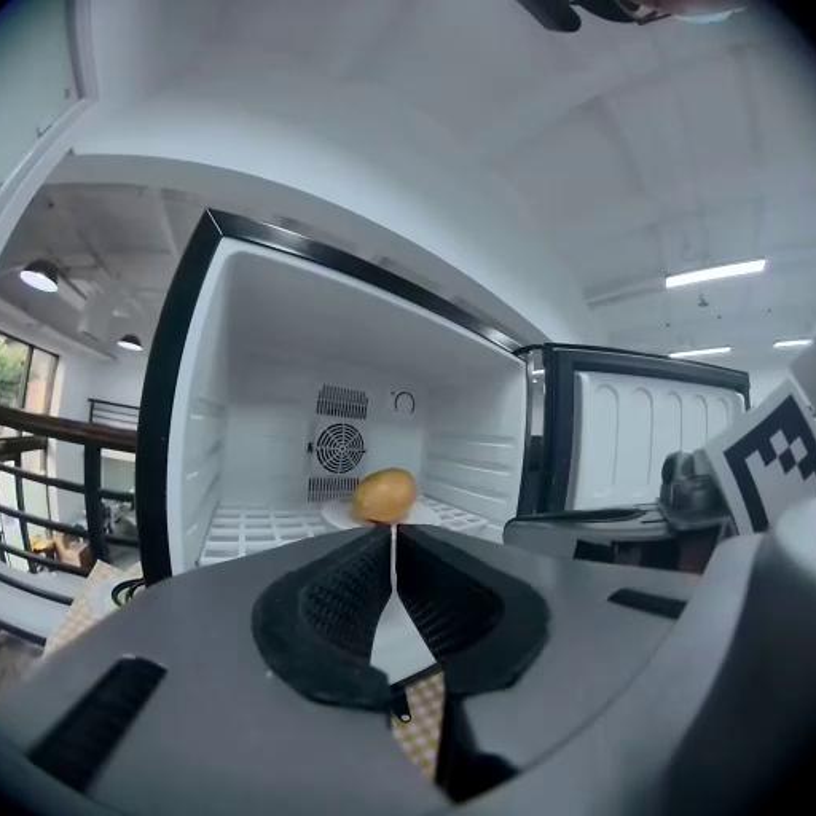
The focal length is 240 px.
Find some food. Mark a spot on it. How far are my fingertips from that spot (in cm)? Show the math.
Where the fingertips would meet: at (408, 518), depth ≈ 11.0 cm
Food: at (386, 496), depth ≈ 27.0 cm
Ahead = object depth - fingertip depth = 27.0 - 11.0 = 16.0 cm
Right of the fingertips ≈ -1.4 cm
Down from the fingertips ≈ 5.0 cm
Total distance = sqrt(ahead^2 + right^2 + down^2) = sqrt(16.0^2 + (-1.4)^2 + 5.0^2) = 16.8 cm
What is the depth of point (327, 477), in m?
0.37
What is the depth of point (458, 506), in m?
0.38
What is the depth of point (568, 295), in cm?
256.6
